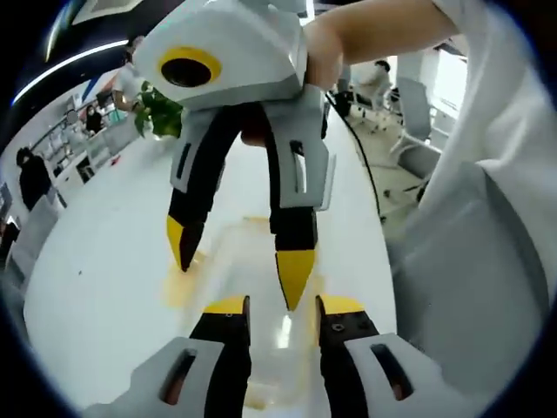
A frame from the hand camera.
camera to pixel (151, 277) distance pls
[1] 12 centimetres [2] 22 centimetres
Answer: 2
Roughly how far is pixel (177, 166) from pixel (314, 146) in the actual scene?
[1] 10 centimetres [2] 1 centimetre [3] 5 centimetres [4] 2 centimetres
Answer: 1
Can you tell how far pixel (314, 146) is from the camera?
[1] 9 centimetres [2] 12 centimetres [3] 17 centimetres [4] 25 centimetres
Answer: 1
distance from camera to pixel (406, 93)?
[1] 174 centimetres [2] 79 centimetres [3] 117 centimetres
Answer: 2
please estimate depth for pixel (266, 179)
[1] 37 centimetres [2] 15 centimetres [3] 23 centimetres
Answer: 1
